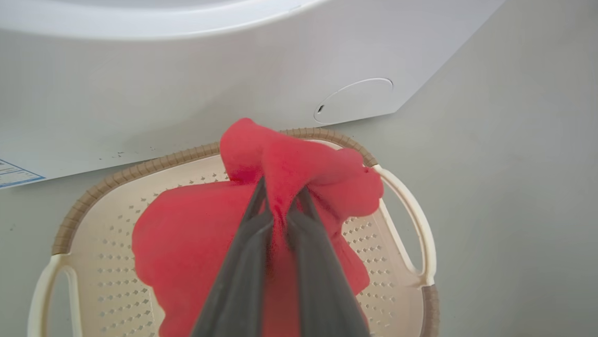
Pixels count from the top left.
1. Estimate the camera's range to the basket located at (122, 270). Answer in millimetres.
About 248 millimeters
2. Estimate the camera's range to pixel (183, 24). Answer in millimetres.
About 189 millimeters
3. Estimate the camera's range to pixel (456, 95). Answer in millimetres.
About 521 millimeters
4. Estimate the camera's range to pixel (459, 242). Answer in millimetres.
About 418 millimeters
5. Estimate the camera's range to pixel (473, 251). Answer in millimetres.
About 418 millimeters
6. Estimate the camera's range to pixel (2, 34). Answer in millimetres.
About 145 millimeters
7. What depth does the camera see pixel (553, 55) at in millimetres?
About 620 millimeters
